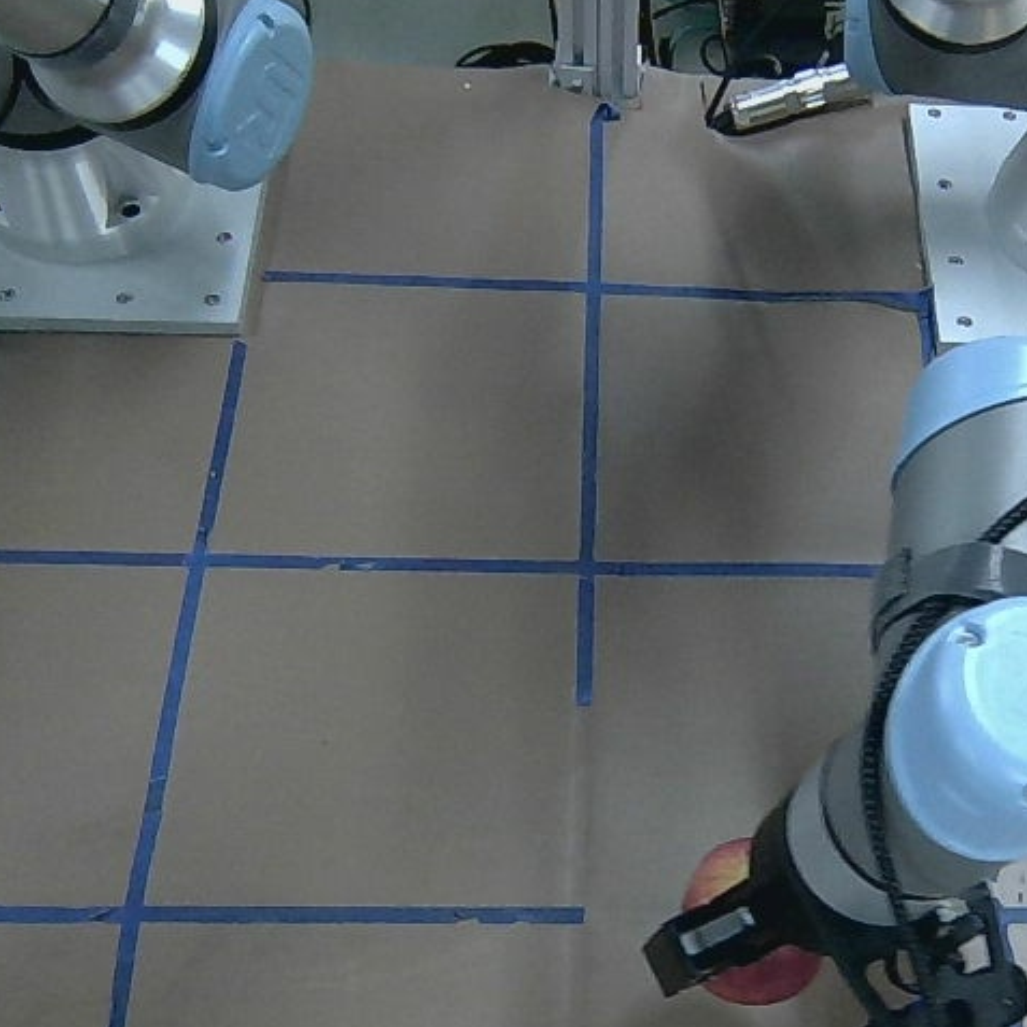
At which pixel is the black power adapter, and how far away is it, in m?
(771, 1), 2.241 m
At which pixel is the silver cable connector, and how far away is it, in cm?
(767, 102), 117.0 cm
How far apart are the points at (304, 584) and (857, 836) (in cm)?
53.7
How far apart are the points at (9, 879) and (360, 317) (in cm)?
46.0
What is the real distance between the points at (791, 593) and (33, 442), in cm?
51.4
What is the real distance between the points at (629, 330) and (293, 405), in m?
0.242
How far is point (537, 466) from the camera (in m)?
1.004
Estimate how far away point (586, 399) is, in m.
1.036
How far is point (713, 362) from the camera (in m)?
1.060
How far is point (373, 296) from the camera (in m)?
1.082
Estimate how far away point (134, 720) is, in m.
0.903
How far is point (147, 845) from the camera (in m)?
0.865
